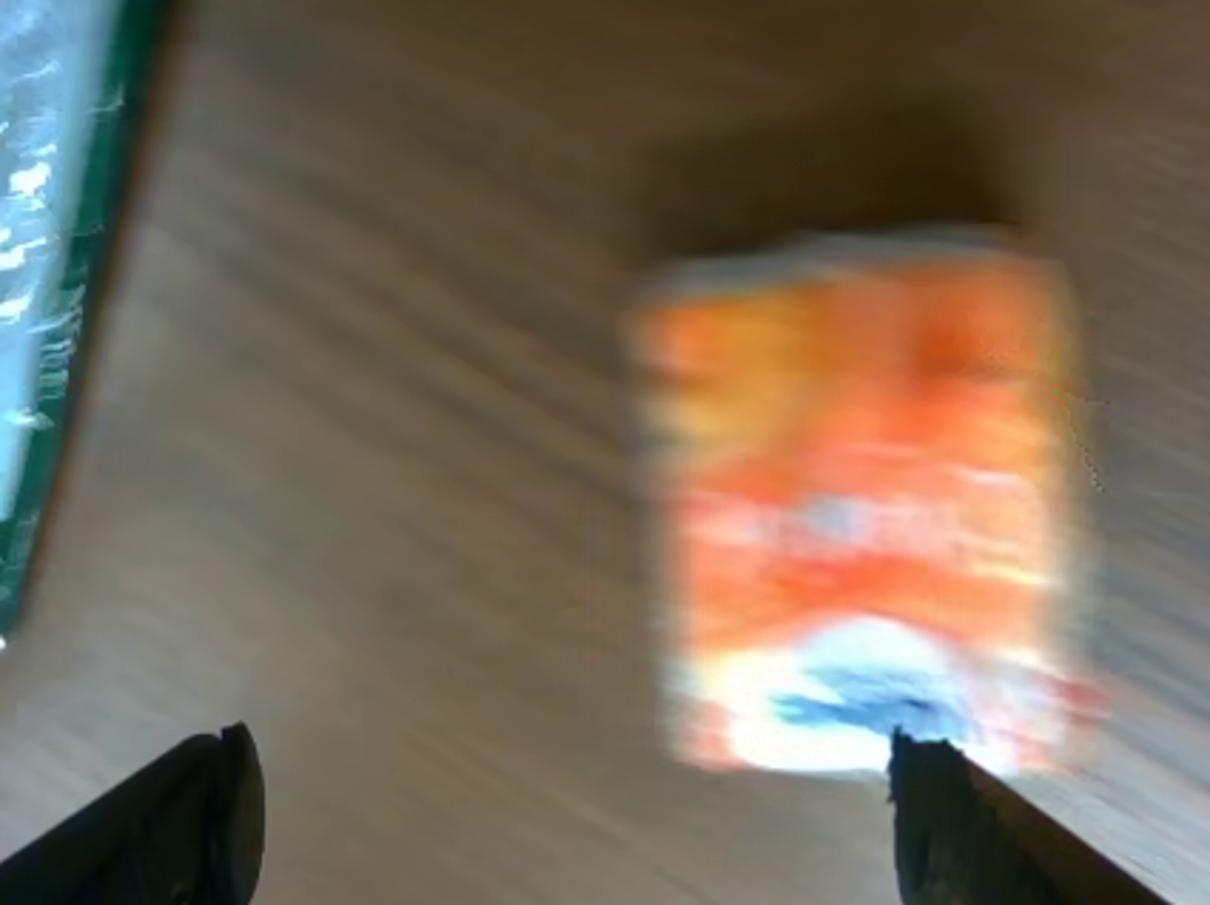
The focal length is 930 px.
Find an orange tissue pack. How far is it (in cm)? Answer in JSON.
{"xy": [858, 360], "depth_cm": 11.8}
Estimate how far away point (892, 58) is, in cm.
12.6
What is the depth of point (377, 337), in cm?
16.9
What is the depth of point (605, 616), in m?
0.17
